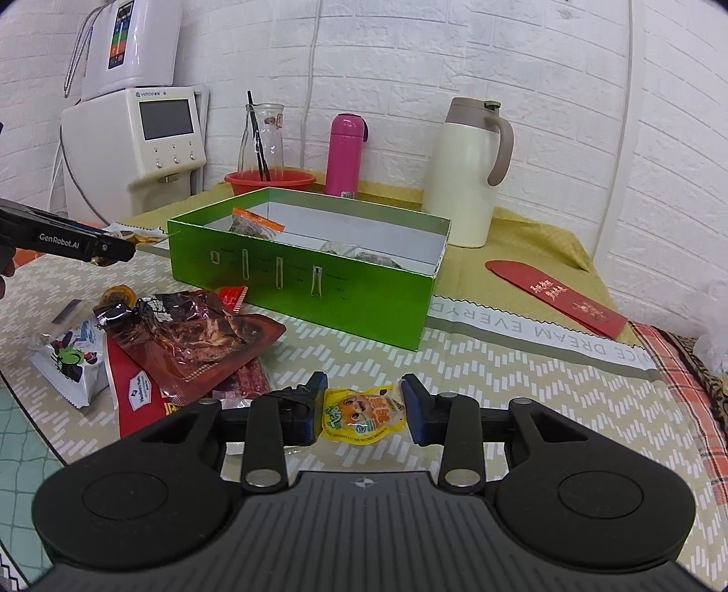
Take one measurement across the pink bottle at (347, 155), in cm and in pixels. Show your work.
True size ~ 6.2 cm
Edges: (328, 153), (361, 157)
Apparent size = sqrt((361 - 328)**2 + (157 - 153)**2) = 33 px
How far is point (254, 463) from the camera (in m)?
0.060
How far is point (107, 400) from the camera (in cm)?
17.8
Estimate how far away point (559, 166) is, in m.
0.556
